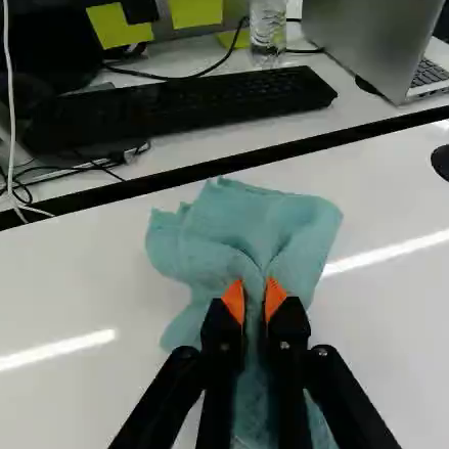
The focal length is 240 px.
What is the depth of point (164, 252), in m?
0.19
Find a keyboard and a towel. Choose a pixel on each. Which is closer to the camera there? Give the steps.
Keyboard: pixel (185, 104), depth: about 34.8 cm
Towel: pixel (234, 223), depth: about 19.1 cm
Compare the depths: 19.1 < 34.8
Closer: towel
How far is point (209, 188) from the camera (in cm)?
21.2
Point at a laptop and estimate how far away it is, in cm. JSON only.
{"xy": [378, 40], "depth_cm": 35.9}
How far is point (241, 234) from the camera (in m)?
0.18
